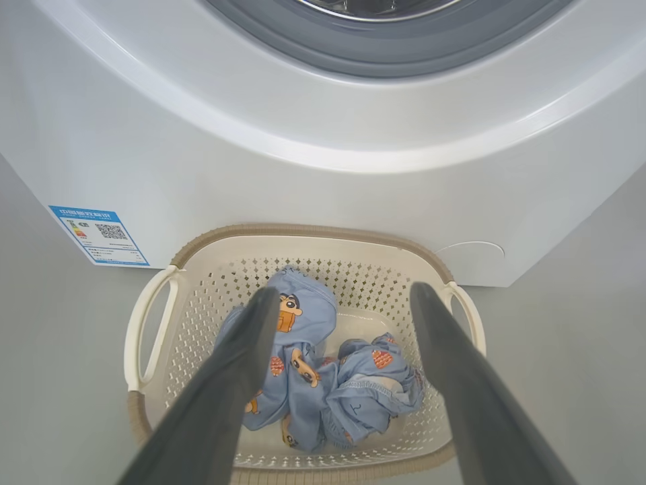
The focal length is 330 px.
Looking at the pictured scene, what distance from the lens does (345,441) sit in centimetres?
31.4

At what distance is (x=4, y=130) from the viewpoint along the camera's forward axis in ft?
0.89

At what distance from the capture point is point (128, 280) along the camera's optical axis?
1.475ft

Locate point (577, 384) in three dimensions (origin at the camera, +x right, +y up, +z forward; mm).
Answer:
(347, -196, 425)

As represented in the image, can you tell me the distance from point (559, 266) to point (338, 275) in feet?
1.36

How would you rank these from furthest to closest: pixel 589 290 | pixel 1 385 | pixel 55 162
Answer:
pixel 589 290, pixel 1 385, pixel 55 162

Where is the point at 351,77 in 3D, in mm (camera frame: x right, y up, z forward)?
(21, 124, 246)

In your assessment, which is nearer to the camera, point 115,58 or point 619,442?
point 115,58

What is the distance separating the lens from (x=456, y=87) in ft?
0.81

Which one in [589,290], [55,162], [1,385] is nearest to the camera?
[55,162]

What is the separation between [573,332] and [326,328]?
0.40 meters

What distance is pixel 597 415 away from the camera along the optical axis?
0.40m

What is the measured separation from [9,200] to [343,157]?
20.20 inches

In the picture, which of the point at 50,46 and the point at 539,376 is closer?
the point at 50,46

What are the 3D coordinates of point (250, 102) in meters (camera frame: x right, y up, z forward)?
(-0.056, 0.109, 0.262)

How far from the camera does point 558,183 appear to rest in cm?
30.2

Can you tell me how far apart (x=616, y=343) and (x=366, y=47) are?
0.56m

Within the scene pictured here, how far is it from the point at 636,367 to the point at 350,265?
1.529 feet

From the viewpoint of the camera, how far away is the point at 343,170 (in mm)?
301

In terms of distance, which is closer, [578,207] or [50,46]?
[50,46]

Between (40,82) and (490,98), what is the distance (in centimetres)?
32.9

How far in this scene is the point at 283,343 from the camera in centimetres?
33.3

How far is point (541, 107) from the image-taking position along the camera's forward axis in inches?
9.92
